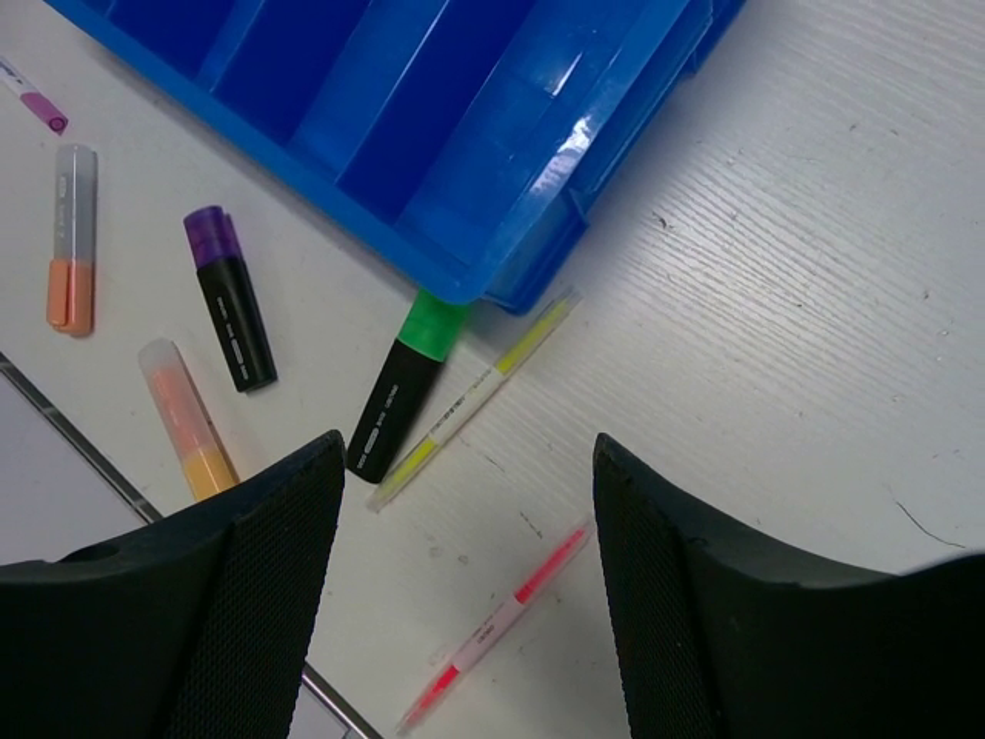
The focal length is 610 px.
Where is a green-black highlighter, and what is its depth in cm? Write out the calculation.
Location: (433, 327)
Endpoints: (381, 375), (425, 397)
Apparent size = sqrt((425 - 381)^2 + (397 - 375)^2) = 49 px
Actual size ≈ 2.4 cm
Depth = focal length * actual size / apparent size = 610 * 2.4 / 49 = 29.9 cm
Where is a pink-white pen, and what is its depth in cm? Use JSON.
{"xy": [56, 116], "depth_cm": 39.0}
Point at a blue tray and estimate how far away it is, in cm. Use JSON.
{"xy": [456, 130], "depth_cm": 29.8}
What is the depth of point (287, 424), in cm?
33.4
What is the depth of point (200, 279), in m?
0.34
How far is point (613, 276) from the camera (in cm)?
27.9
